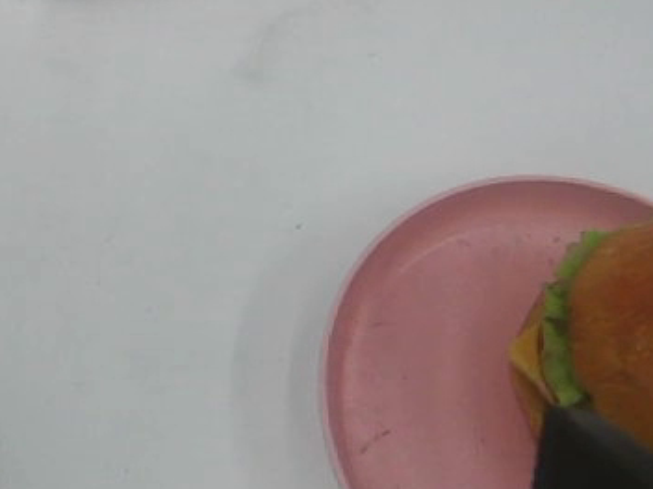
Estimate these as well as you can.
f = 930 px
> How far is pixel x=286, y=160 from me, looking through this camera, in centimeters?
Roughly 47.1 cm from the viewpoint.
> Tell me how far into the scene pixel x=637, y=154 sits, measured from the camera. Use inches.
The camera is 19.4 in from pixel x=637, y=154.
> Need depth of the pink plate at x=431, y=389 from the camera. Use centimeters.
It's 40.8 cm away.
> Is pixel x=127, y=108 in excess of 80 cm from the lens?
no
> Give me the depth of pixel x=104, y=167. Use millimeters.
It's 457 mm away.
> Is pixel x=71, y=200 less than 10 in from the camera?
no
